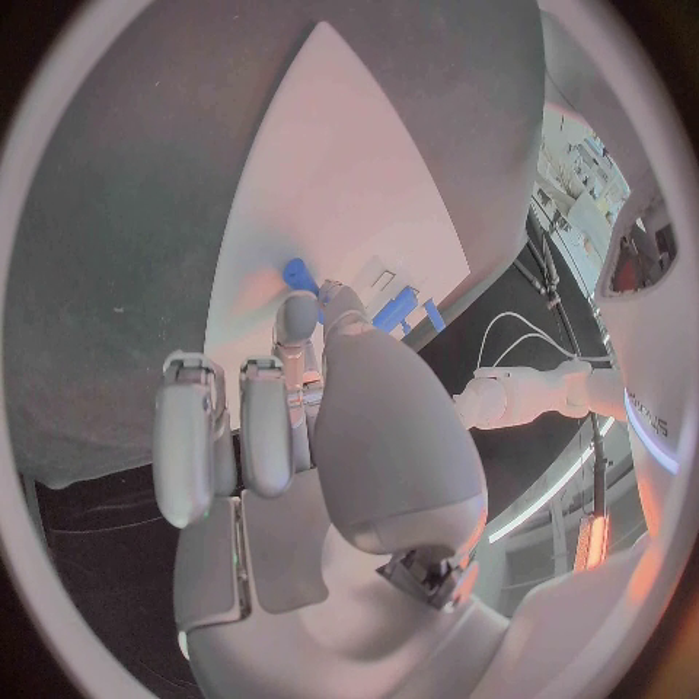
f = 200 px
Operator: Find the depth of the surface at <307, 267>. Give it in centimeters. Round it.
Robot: Somewhere near 13 centimeters.
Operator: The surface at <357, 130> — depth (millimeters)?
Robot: The surface at <357, 130> sits about 72 millimeters away.
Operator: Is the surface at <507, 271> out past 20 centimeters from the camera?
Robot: Yep
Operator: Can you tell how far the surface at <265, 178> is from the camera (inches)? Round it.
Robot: About 3 inches from the camera.
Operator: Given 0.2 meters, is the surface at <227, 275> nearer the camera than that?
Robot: Yep
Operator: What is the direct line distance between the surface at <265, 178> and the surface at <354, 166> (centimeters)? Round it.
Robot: My estimate is 5 centimeters.
